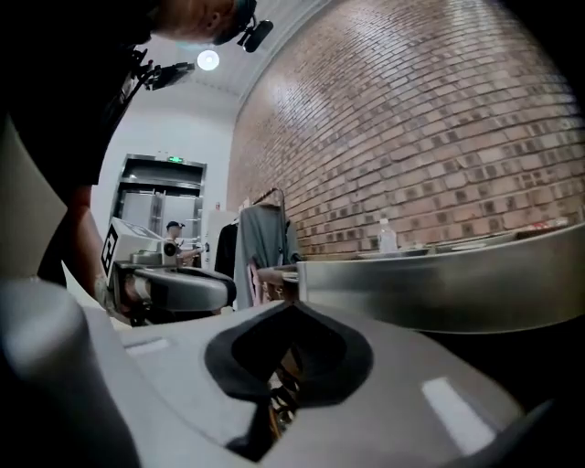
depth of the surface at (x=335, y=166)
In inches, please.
29.3 in
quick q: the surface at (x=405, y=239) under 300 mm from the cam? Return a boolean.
False
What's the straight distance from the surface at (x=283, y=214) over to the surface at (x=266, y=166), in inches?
37.5 in
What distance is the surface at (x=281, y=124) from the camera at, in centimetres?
123.7 cm
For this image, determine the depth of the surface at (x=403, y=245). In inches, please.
18.7 in
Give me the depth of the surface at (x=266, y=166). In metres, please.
1.421 m
